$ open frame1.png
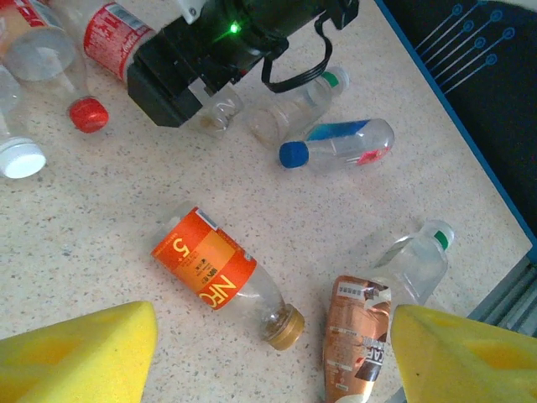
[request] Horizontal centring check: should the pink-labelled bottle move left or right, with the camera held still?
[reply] right
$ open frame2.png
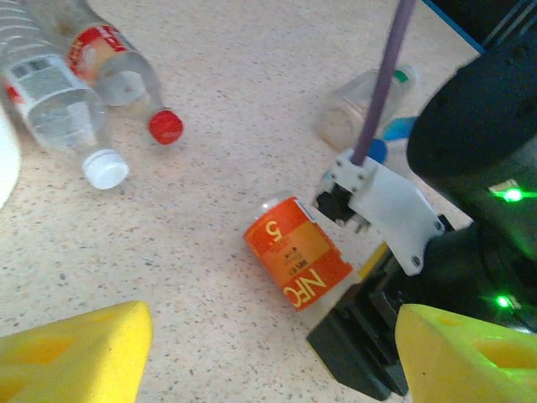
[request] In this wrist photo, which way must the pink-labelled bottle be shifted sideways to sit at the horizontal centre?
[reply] right
